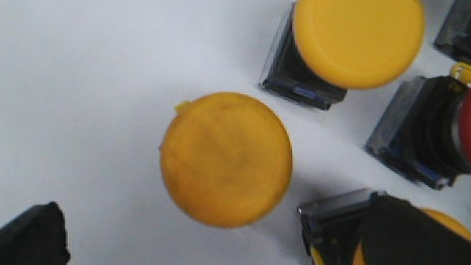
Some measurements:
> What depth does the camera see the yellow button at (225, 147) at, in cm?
14
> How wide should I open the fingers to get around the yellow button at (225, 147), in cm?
4
